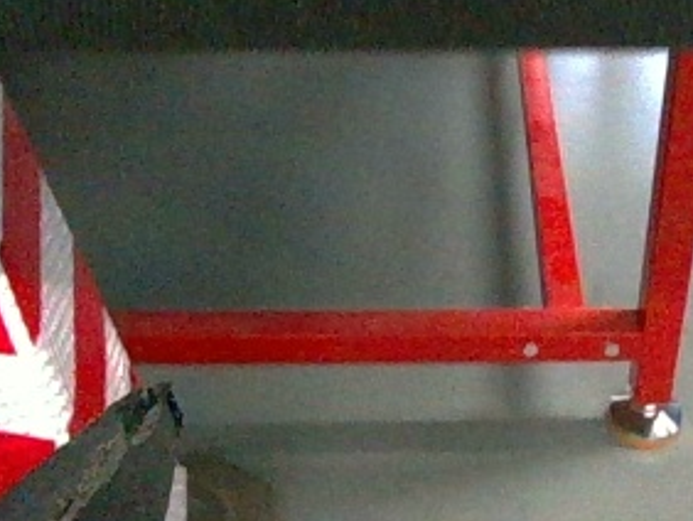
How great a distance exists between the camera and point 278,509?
101.1cm

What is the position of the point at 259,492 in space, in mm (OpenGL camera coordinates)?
(-82, -226, -1000)

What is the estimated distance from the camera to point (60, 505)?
0.273ft

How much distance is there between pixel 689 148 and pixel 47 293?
51.6 centimetres

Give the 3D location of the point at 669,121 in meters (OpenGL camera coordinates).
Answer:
(0.271, 0.116, -0.793)

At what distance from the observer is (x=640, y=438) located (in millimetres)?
1032

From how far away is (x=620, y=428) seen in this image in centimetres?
104.8

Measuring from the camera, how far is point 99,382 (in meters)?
0.732

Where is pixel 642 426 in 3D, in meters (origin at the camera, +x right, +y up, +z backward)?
(0.316, -0.177, -1.032)

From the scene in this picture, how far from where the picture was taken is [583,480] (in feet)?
3.300

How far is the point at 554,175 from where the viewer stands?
122.3 cm

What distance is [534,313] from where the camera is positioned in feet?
3.277

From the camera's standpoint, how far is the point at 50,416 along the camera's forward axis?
2.144 ft
